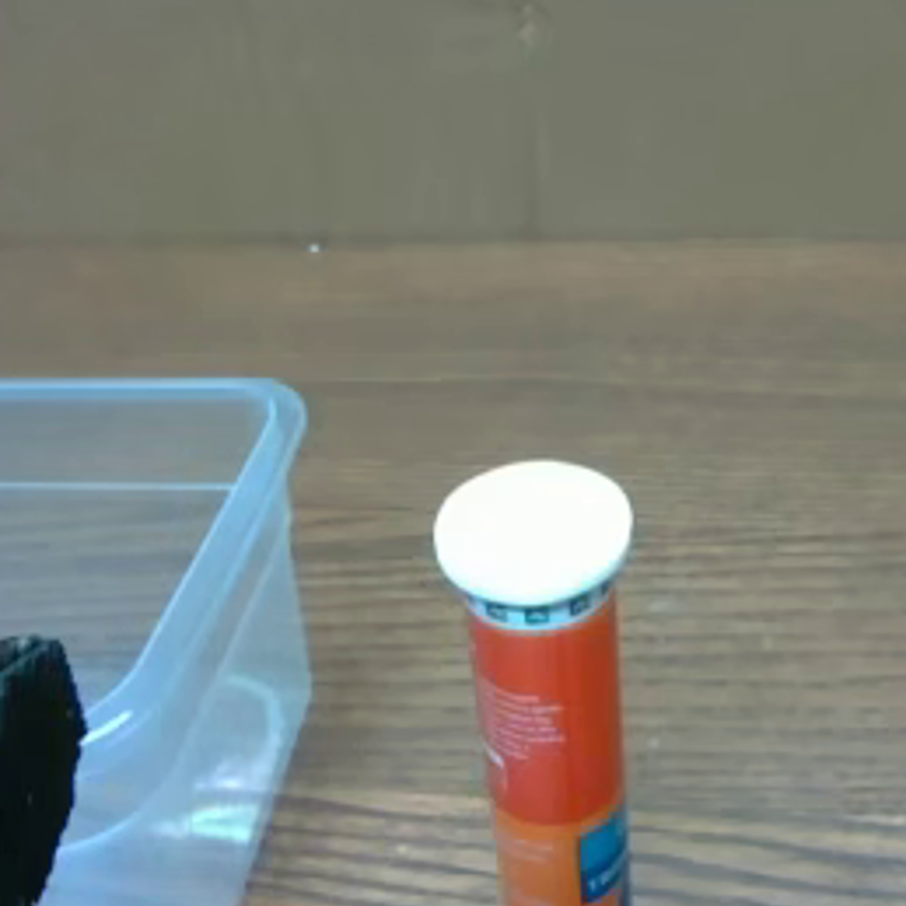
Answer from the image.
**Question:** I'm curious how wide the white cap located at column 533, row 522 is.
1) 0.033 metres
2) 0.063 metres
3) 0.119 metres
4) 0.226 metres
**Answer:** 1

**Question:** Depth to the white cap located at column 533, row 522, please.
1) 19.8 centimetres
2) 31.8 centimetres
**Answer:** 1

